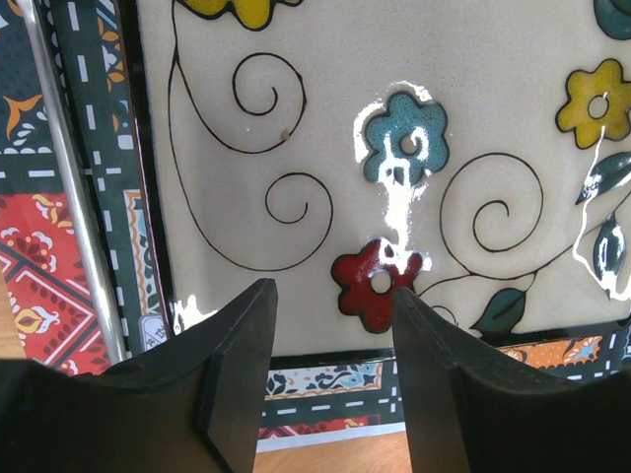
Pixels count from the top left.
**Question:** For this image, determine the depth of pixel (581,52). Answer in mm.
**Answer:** 158 mm from the camera.

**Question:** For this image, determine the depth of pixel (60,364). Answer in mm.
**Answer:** 181 mm from the camera.

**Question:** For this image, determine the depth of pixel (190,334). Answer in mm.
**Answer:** 96 mm from the camera.

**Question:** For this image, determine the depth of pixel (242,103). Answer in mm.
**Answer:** 150 mm from the camera.

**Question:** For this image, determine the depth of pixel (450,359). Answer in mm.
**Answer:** 81 mm from the camera.

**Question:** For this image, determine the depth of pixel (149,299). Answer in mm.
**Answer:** 178 mm from the camera.

